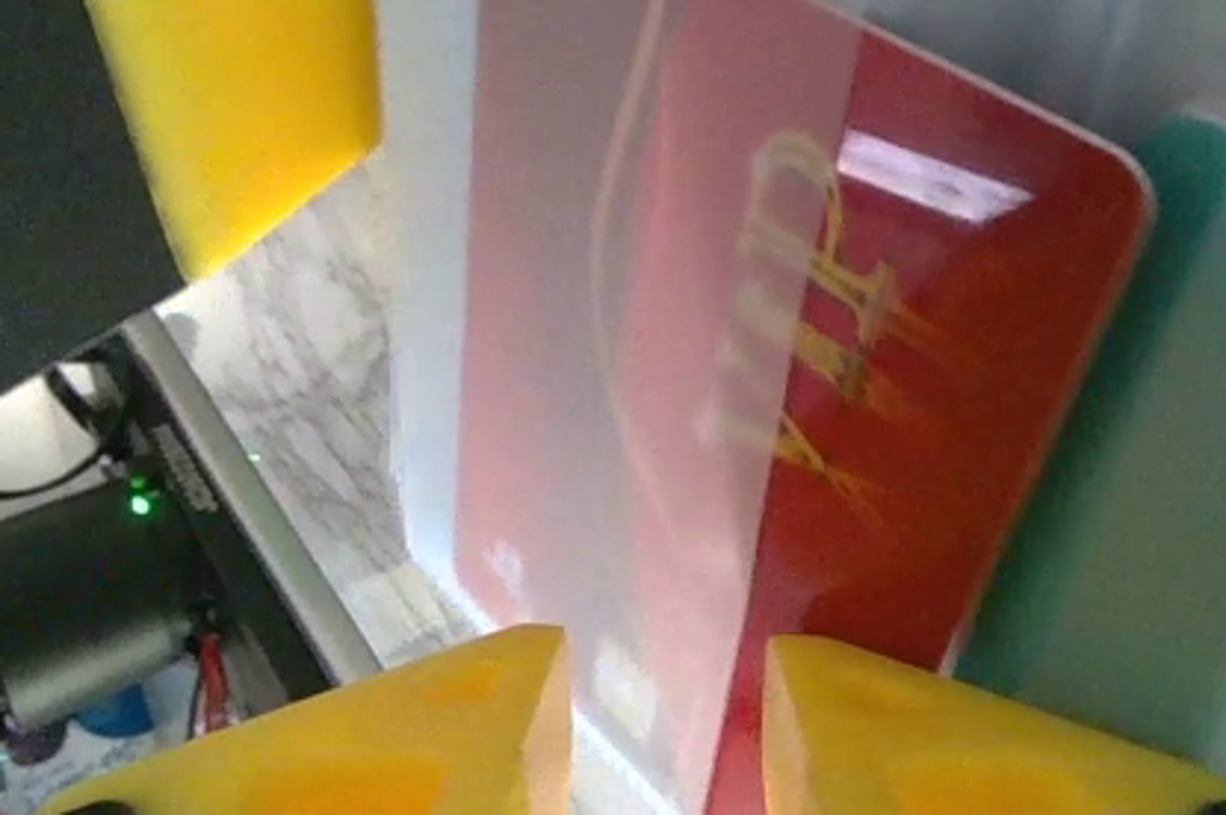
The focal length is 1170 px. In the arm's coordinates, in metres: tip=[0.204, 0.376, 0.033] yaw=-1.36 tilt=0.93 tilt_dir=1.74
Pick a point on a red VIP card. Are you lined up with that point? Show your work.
Red VIP card: at (796, 276)
Going straight down, the gripper lands at: (725, 658)
Gap right in the image ≈ 0.006 m
Gap up in the image ≈ 0.037 m
Image right, in the arm's axes = (cos(yaw), sin(yaw)) = (cos(-1.36), sin(-1.36)) = (0.209, -0.978)
Image up, in the arm's axes = (-sin(yaw), cos(yaw)) = (0.978, 0.209)
Move = gap right × image right + gap up × image up = 0.006 × (0.209, -0.978) + 0.037 × (0.978, 0.209) = (0.037, 0.002) m
Target = tip + move = (0.204, 0.376) + (0.037, 0.002) = (0.241, 0.378) m
Length of the move = √(0.037² + 0.002²) = 0.037 m
Lined up (within 0.02 m)? 0.037 ≥ 0.02, so no
